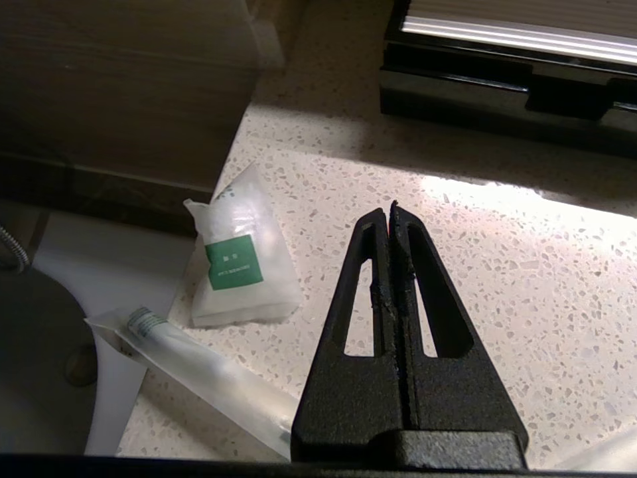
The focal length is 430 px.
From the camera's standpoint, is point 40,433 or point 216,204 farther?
point 40,433

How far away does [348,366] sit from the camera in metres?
0.08

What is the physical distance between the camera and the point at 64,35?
14.29 inches

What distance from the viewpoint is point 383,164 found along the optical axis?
29.1 centimetres

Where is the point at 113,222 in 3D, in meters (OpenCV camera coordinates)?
(-0.274, -0.022, 0.596)

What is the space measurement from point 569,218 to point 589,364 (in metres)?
0.09

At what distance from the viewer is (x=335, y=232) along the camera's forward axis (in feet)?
0.91

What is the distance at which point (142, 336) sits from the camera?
0.25 metres

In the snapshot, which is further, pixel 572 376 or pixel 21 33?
pixel 21 33

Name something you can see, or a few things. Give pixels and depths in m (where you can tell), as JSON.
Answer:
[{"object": "green label", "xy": [239, 265], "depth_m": 0.246}, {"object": "long clear-wrapped packet", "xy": [205, 379]}]

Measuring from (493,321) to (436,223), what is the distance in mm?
70

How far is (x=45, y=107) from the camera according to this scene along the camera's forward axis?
50.2 cm

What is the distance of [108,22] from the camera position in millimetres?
331

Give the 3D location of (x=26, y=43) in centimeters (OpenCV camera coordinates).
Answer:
(-25.0, -16.8, 38.8)

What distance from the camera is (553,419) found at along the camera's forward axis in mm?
219

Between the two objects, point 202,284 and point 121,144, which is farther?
point 121,144

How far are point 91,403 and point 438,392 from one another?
0.56 metres

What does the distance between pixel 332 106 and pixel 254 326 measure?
165 mm
